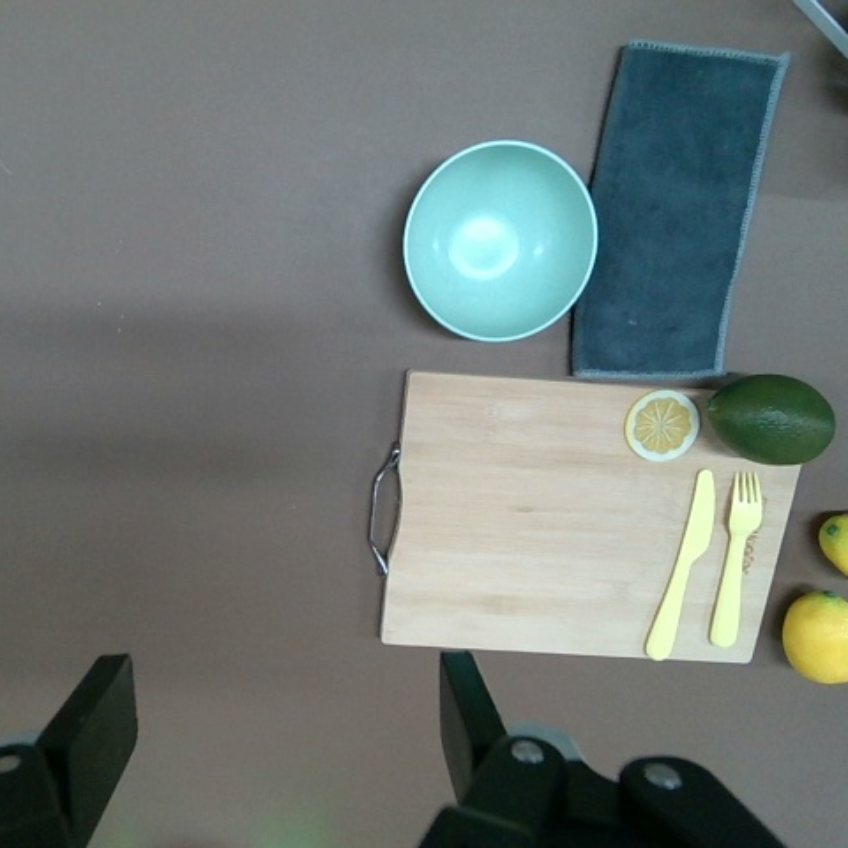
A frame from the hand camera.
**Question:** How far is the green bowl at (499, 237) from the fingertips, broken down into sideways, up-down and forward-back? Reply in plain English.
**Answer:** Go 5.4 inches to the right, 6.3 inches up and 14.1 inches forward.

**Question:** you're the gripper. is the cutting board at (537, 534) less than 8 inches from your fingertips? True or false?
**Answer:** False

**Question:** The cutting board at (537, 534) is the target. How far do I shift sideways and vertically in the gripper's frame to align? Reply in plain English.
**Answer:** To center the cutting board at (537, 534) on the tool axis, the gripper moves 7.2 inches to the right and 2.9 inches down.

